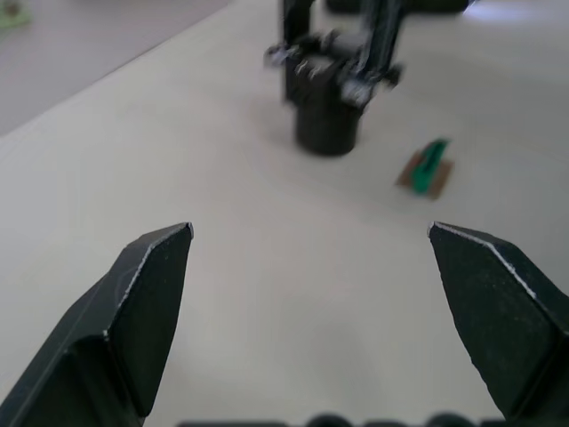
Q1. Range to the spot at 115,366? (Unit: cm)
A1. Around 6 centimetres.

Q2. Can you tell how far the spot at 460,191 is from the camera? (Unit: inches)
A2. Looks like 9 inches.

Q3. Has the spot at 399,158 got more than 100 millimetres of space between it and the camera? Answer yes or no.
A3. yes

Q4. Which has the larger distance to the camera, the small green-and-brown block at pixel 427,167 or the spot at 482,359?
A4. The small green-and-brown block at pixel 427,167 lies farther out.

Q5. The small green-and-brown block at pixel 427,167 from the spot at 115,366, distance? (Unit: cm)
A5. Around 21 centimetres.

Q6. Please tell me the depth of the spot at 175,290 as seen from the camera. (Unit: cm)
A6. I'd say 9 centimetres.

